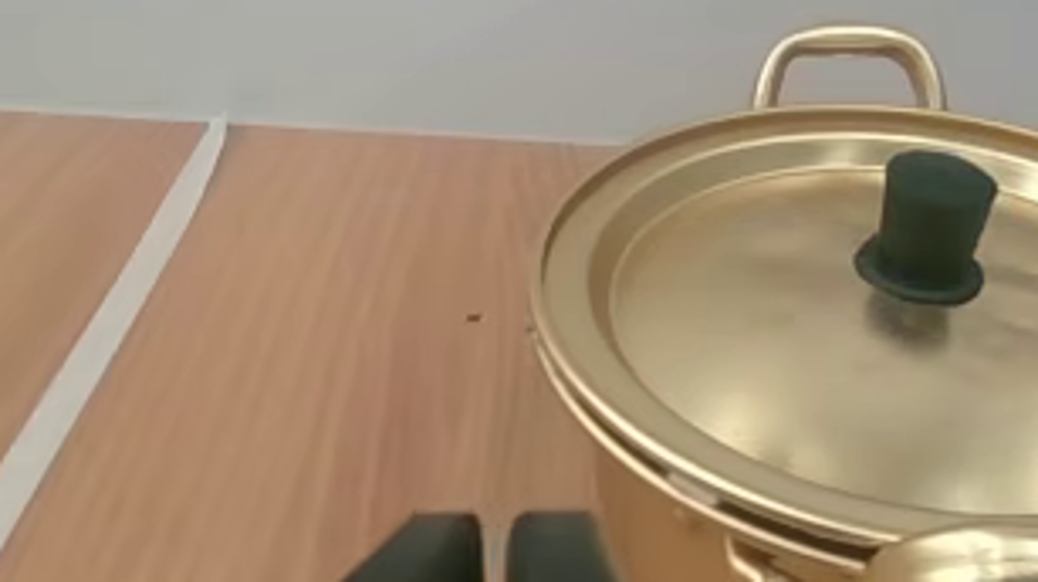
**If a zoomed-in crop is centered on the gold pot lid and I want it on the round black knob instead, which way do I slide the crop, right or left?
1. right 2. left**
1

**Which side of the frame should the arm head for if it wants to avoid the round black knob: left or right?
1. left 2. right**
1

